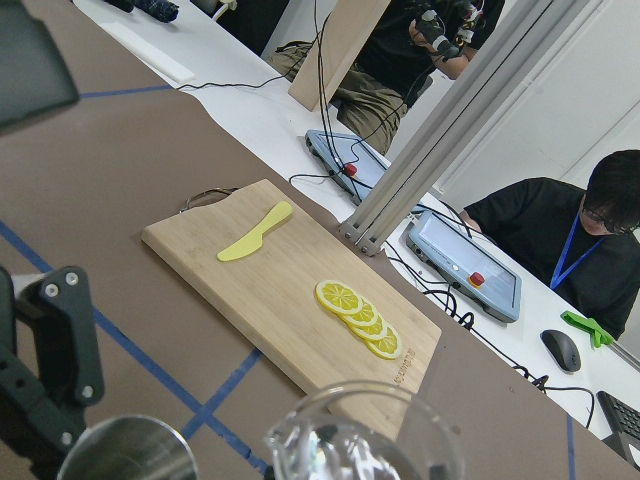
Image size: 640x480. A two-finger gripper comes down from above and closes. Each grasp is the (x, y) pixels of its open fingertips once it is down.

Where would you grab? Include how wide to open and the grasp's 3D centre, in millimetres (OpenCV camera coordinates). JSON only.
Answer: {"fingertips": [[368, 376], [377, 411]], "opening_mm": 39, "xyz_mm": [52, 158, 470]}

